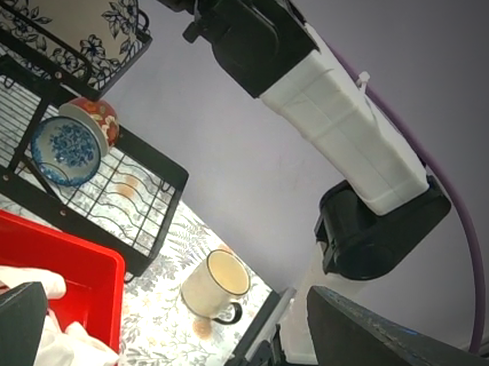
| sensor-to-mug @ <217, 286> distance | 71.8 cm |
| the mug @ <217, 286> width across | 11.3 cm |
